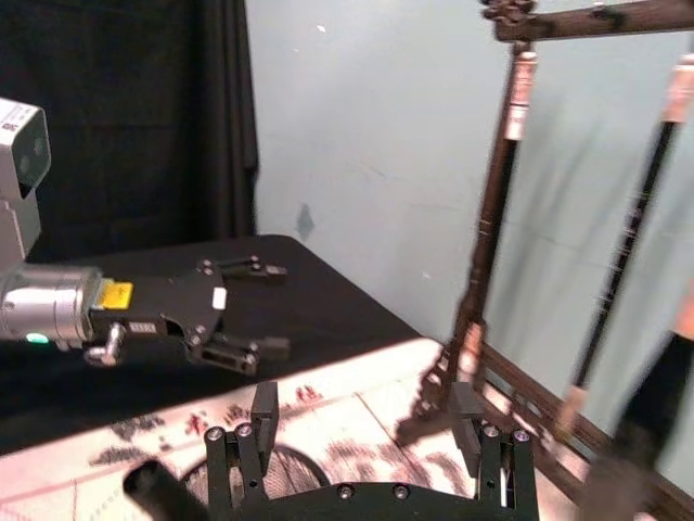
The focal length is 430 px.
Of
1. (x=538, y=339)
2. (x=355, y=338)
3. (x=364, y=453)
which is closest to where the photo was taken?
(x=364, y=453)

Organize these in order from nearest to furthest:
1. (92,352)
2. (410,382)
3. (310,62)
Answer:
(92,352)
(410,382)
(310,62)

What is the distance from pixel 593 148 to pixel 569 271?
106 millimetres

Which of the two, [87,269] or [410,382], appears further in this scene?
[410,382]

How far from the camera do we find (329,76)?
2.199 feet

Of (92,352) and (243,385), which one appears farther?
(243,385)

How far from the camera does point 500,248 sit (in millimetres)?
436

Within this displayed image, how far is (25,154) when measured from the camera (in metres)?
0.230

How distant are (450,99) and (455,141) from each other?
0.153 ft

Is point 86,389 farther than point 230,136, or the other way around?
point 230,136

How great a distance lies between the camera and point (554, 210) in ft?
1.243

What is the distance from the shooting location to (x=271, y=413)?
0.144 meters

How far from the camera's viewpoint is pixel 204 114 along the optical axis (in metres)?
0.912

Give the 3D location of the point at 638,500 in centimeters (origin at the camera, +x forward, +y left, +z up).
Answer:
(21.4, -14.9, -12.2)

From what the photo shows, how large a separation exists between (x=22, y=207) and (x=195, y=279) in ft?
0.409

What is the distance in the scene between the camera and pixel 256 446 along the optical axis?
13.2cm

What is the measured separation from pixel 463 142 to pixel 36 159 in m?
0.384

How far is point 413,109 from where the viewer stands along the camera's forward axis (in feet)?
1.705

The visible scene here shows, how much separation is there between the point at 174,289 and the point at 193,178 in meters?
0.689

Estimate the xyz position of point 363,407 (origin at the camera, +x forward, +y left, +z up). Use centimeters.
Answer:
(41.4, -1.9, -14.3)

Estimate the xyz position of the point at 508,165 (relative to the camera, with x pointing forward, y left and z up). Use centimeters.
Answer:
(27.8, -10.7, 6.2)

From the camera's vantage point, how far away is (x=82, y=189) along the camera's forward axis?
832mm

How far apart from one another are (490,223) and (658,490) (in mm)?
175
